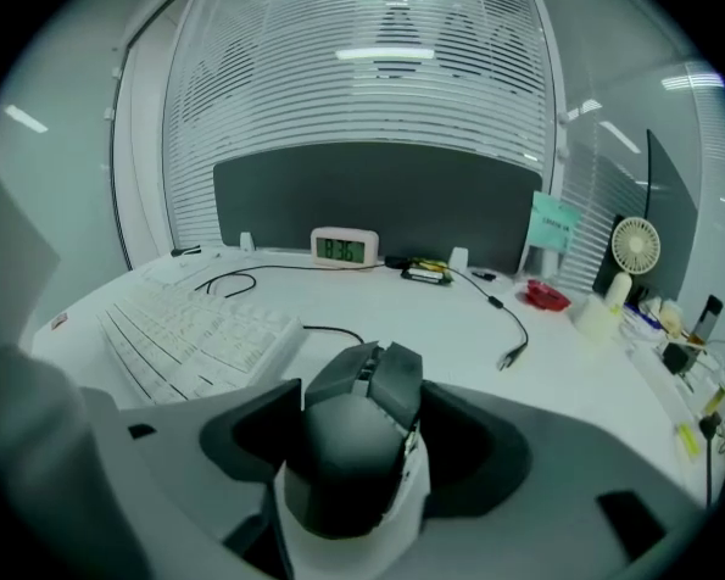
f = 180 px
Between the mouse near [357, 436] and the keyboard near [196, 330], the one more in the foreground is the mouse.
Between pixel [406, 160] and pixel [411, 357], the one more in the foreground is pixel [411, 357].
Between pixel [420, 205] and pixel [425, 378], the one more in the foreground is pixel [425, 378].
